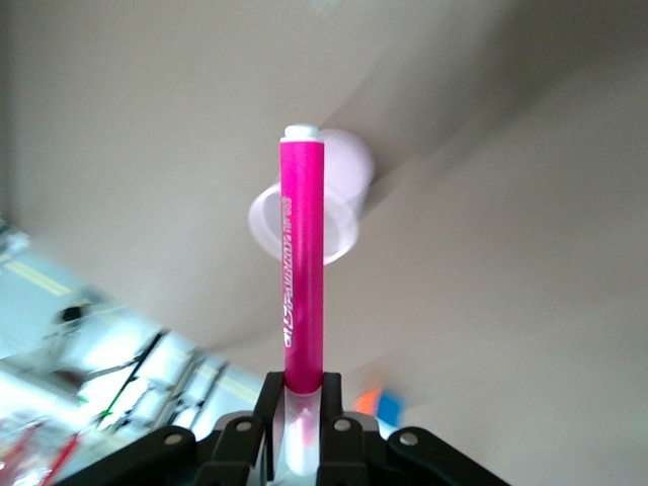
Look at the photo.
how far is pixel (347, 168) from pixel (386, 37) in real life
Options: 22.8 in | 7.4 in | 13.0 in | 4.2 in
4.2 in
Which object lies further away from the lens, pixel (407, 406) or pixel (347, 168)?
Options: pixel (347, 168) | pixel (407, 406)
pixel (407, 406)
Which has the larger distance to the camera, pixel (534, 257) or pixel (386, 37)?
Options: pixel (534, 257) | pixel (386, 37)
pixel (534, 257)
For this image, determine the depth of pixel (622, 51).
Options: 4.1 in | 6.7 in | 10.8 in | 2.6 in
10.8 in
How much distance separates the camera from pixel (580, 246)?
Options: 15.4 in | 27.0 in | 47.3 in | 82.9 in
15.4 in
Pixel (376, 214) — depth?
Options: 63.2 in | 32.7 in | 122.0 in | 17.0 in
17.0 in
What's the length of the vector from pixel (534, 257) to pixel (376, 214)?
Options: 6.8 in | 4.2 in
6.8 in
